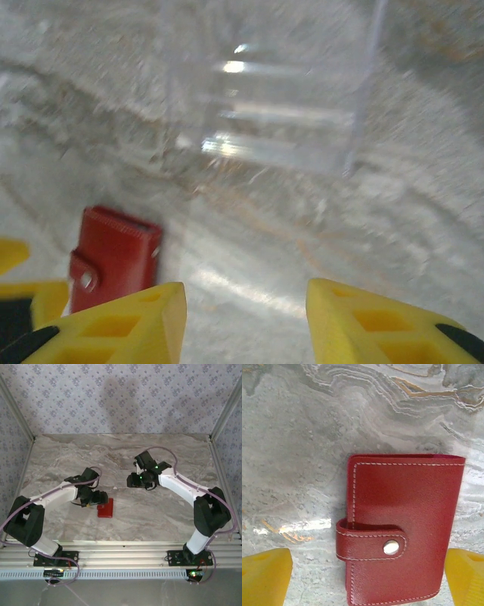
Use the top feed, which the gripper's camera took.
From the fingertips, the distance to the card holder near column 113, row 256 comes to 172 millimeters.
